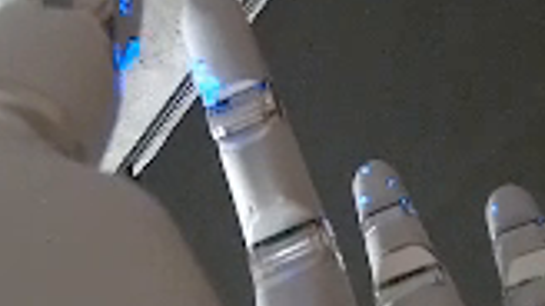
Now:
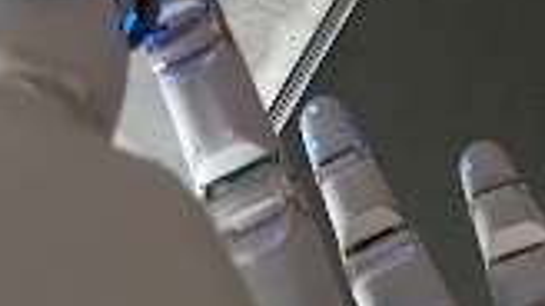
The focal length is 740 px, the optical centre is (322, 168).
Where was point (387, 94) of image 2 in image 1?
[325, 56]
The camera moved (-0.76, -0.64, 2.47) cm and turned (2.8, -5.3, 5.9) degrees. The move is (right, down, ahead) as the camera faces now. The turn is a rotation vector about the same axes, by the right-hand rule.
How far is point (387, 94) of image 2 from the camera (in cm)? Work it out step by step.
Same point in image 1: (325, 56)
Lens distortion: small, but non-square pixels can throw off triangulation
Depth ≈ 80.1 cm
